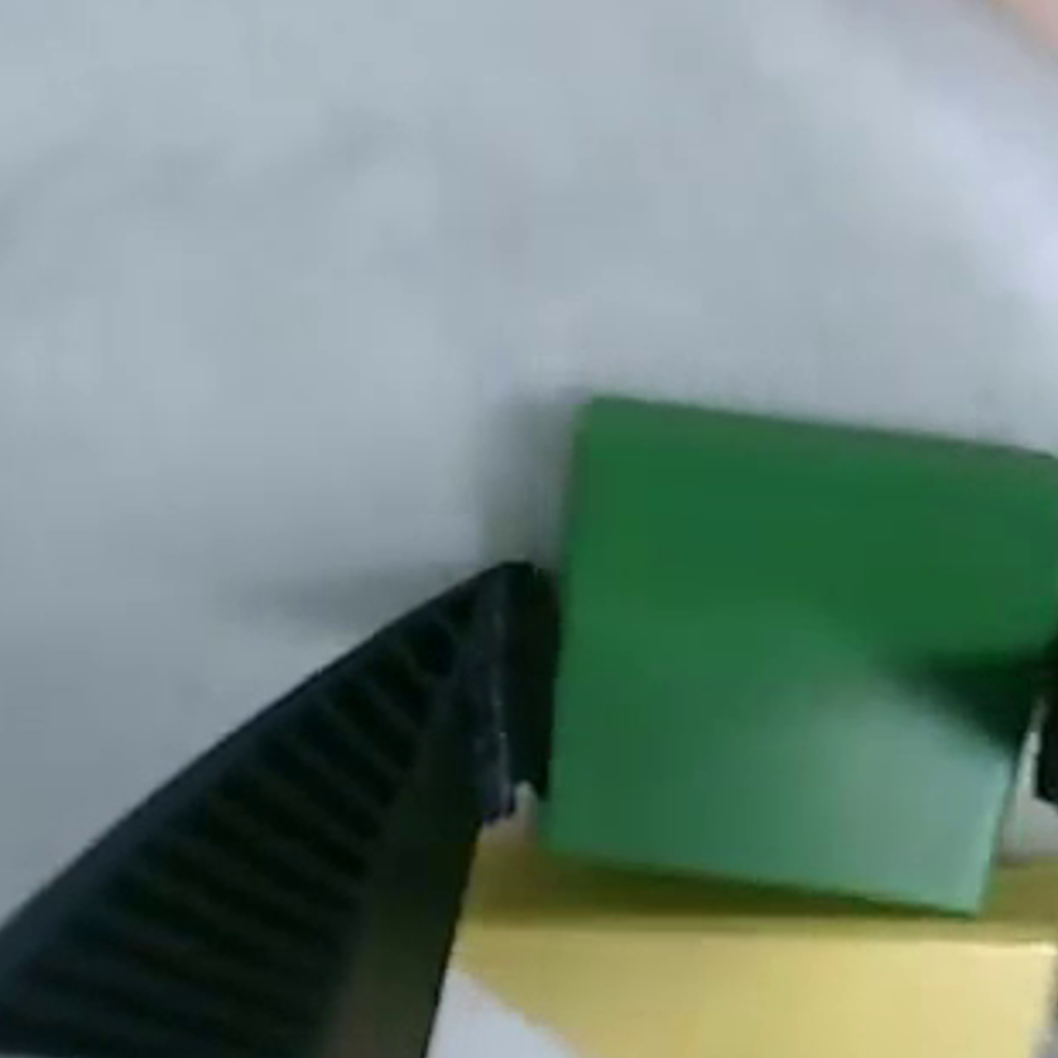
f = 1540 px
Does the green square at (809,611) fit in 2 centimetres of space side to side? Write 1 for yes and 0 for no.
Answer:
0
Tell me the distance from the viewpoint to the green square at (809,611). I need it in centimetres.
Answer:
Maybe 11.1 centimetres.
